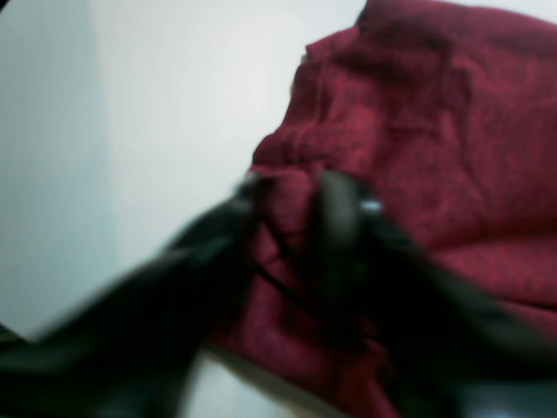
the spot at pixel (x=516, y=143) depth (from camera) - 4.3 inches
the spot at pixel (x=462, y=129) ↔ the spot at pixel (x=516, y=143) distance - 0.7 inches
depth to the spot at pixel (x=462, y=129) - 4.5 inches
depth to the spot at pixel (x=499, y=176) - 4.3 inches
nearer the camera, the spot at pixel (x=191, y=25) or the spot at pixel (x=507, y=220) - the spot at pixel (x=507, y=220)
the spot at pixel (x=163, y=166) range from camera - 6.1 inches
the spot at pixel (x=413, y=179) distance from lens - 4.5 inches
